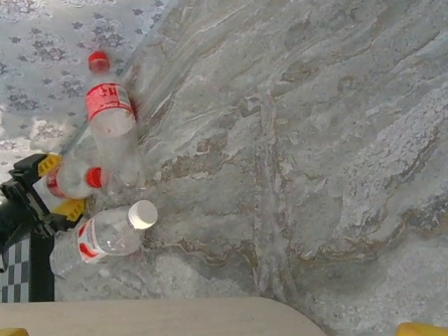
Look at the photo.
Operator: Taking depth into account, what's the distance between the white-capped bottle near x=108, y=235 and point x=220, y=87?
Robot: About 22.2 cm.
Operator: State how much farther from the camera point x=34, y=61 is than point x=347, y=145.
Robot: About 25.9 cm.
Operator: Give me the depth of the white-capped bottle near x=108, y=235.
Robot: About 47.5 cm.
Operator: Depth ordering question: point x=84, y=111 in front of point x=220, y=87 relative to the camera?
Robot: No.
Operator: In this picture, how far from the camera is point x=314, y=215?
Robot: About 33.4 cm.
